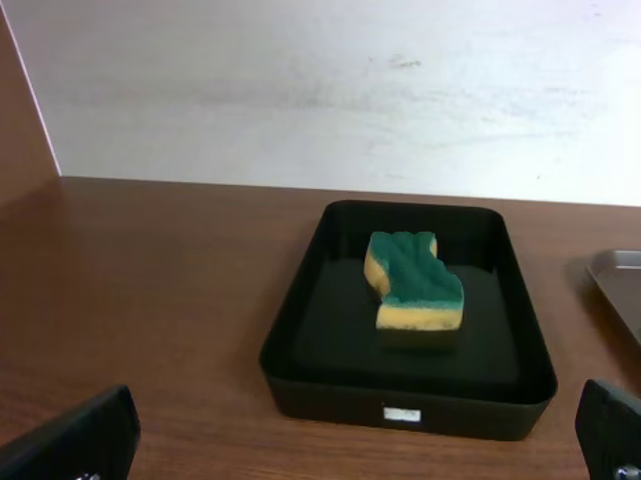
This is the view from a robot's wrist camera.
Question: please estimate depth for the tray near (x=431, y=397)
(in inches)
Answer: Approx. 10.3 inches.

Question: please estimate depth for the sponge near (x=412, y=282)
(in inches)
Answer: Approx. 14.9 inches.

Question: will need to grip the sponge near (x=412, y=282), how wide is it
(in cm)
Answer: Approx. 8.4 centimetres.

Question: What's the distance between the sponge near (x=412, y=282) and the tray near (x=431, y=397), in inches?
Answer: Approx. 5.2 inches.

